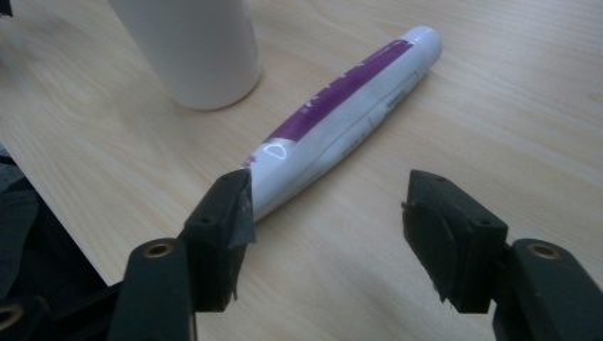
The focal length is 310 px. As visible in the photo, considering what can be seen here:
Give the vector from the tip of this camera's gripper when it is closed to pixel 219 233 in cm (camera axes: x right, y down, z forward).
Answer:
(-2.7, 0.7, -4.4)

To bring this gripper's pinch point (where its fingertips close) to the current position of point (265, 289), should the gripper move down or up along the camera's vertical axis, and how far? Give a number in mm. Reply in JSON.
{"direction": "down", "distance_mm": 49}

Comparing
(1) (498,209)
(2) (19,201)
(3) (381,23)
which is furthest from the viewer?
(2) (19,201)

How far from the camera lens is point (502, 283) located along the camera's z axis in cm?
6.8

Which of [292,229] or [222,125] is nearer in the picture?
[292,229]

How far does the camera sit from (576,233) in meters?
0.14

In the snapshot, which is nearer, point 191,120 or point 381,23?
point 191,120

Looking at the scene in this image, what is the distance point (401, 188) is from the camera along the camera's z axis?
16.6 cm

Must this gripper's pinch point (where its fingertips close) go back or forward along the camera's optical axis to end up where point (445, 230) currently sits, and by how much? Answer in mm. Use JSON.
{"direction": "back", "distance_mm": 35}

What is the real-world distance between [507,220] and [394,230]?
54mm

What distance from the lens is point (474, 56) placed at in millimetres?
215

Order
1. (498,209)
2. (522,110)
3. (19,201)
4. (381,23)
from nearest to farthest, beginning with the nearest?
1. (498,209)
2. (522,110)
3. (381,23)
4. (19,201)

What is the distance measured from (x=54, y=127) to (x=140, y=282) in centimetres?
23.6

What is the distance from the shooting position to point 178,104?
0.22 meters

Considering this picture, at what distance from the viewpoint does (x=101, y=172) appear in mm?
197

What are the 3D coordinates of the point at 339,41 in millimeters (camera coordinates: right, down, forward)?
(30, -101, 241)

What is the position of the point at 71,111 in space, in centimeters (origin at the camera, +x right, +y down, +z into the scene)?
(-17.5, -4.5, 23.5)

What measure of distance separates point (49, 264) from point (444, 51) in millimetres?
371

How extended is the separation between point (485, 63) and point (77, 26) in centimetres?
37.0

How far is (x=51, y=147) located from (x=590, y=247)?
12.60 inches

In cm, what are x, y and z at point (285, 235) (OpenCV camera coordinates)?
(-0.8, 3.3, 15.9)

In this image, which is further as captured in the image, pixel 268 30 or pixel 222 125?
pixel 268 30

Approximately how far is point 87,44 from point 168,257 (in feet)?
1.03

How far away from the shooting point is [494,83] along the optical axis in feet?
0.65

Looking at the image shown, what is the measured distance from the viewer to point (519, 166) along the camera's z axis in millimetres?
165

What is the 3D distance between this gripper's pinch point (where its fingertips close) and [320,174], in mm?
51

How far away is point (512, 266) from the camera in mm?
65
